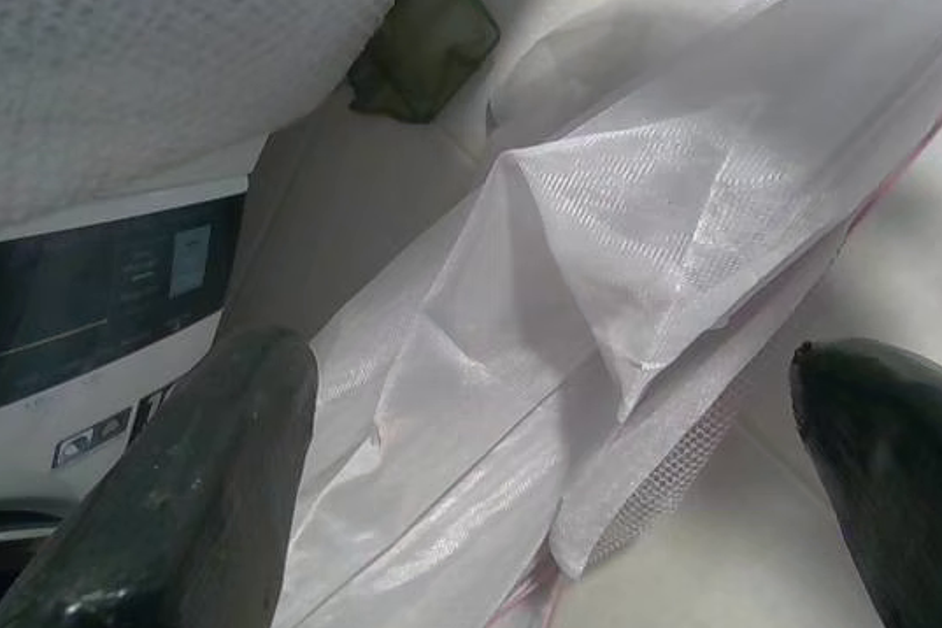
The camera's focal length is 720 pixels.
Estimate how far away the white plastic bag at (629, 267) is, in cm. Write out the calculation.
Actual size: about 15.0 cm
Edges: (495, 166), (751, 359)
Apparent size = sqrt((751 - 495)^2 + (359 - 166)^2) = 321 px
Depth = focal length * actual size / apparent size = 720 * 15.0 / 321 = 33.6 cm
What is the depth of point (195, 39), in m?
0.238
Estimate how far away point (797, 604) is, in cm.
38.5
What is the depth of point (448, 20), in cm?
44.4
